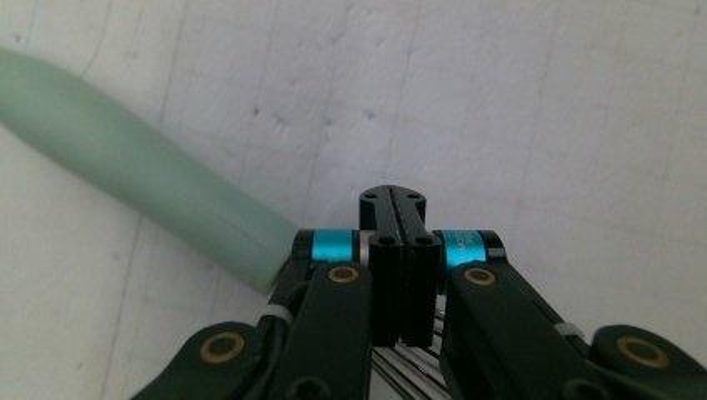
1. Work out how far point (x=492, y=250) is from the camera's viewpoint. Measure in metres. Digits only.
0.077
2. Work out how far point (x=504, y=262) is from the camera's viewpoint. Measure in metres. Digits only.
0.076
3. Work out how far the green handle near (x=150, y=182) is from the camera's viewpoint. Measure in metres. Digits only.
0.122
4. Work out how far point (x=681, y=125) is from the camera's viewpoint. Measure in metres. Digits only.
0.125
